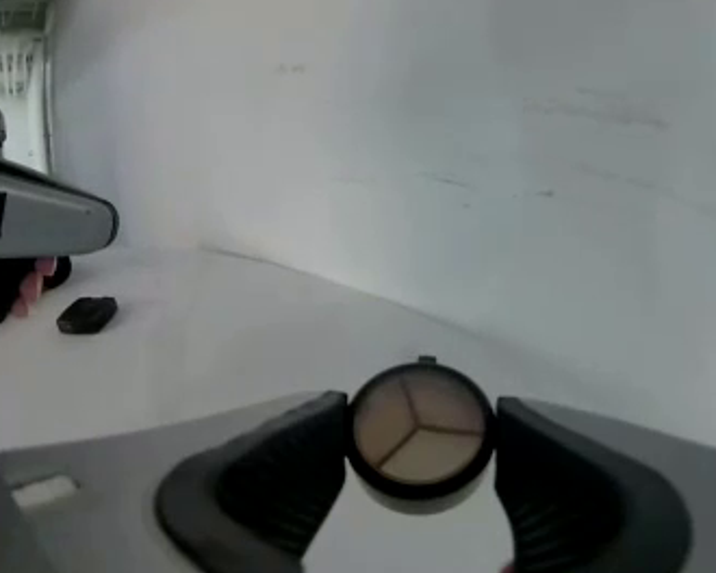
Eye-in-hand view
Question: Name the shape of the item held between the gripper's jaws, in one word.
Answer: Round

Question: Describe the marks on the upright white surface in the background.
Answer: It has a few faint, dark scuffs and streaks.

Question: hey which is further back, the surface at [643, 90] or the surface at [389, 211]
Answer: The surface at [389, 211].

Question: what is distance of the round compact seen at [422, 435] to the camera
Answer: Approx. 9.9cm.

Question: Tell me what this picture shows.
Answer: A gripper holds a black-rimmed compact with three sections above a white surface, with a small black object and part of another grey device off to the left.

